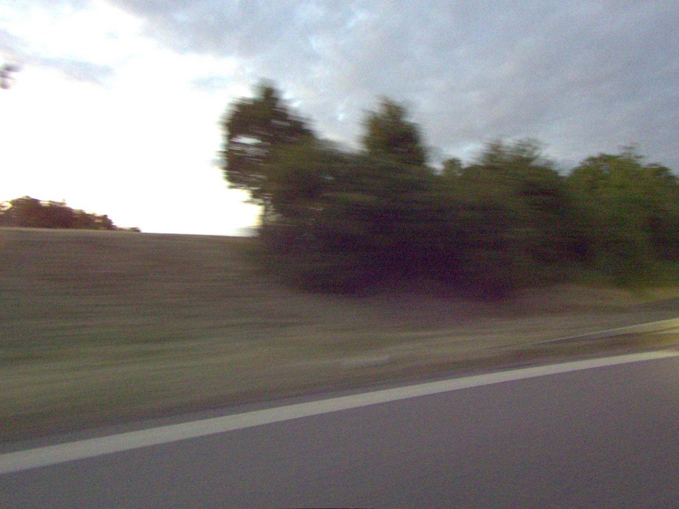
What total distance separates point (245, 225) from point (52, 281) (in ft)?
14.7

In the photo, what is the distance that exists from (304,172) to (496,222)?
17.4 feet

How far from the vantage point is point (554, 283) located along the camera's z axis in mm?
14204

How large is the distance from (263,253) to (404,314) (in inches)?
149

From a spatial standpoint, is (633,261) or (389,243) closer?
(389,243)

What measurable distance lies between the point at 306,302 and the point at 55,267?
16.8 ft

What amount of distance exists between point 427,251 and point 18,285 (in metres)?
8.88

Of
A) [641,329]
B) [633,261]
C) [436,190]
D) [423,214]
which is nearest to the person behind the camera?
[641,329]

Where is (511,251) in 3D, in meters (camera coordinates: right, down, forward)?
(4.72, -0.07, 11.59)

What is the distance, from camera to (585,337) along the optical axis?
7.24 meters

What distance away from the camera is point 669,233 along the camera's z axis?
825 inches

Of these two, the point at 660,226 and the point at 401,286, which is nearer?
the point at 401,286

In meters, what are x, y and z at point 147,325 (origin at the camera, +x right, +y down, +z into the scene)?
(-3.24, 1.16, 6.99)

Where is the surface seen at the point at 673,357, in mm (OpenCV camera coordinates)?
(5111, 1516, 6487)

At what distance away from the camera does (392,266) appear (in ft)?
41.4

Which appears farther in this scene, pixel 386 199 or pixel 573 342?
pixel 386 199

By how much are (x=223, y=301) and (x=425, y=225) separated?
5.35 m

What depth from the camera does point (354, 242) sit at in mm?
10550

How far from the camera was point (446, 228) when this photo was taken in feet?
35.4

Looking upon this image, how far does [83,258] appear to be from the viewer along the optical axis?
8766 millimetres

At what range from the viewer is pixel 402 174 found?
35.8 ft

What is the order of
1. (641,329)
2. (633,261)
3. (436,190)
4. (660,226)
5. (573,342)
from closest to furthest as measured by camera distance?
(573,342), (641,329), (436,190), (633,261), (660,226)

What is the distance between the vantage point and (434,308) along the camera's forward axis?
34.3 feet
